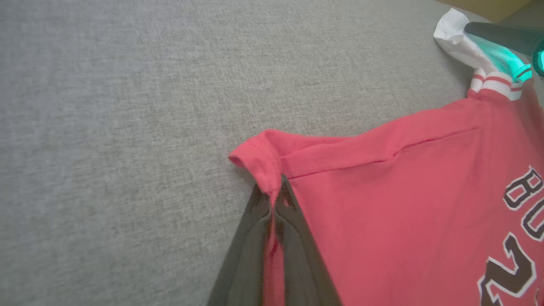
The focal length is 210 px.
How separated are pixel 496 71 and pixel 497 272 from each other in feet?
0.544

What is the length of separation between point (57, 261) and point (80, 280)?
0.011 metres

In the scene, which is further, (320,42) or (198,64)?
(320,42)

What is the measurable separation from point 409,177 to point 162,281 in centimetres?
13.7

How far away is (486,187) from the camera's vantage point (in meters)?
0.141

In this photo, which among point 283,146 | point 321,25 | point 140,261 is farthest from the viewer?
point 321,25

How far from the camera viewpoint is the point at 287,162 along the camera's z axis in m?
0.101

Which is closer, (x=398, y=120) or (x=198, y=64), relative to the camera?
(x=198, y=64)

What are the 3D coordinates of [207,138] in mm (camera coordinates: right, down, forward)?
(-31, -11, 98)

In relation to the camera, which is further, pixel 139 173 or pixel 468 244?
pixel 468 244

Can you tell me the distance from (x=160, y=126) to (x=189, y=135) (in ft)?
0.043

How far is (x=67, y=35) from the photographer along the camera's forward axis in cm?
9.4

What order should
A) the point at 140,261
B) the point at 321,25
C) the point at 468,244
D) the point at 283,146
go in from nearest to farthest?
1. the point at 140,261
2. the point at 283,146
3. the point at 468,244
4. the point at 321,25

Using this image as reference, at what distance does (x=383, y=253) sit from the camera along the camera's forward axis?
0.338 feet

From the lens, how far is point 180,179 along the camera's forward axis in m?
0.090

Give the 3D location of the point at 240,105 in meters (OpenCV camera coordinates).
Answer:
(-0.017, -0.030, 0.109)

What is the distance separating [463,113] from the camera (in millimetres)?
150

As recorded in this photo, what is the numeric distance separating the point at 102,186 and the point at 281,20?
14.4 cm

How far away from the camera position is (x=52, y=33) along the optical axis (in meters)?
0.092

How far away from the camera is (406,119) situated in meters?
0.134

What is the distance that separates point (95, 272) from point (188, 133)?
0.064 metres

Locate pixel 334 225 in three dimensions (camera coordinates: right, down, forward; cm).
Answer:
(3.0, 3.0, 9.8)

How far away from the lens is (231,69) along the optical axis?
11.4 cm
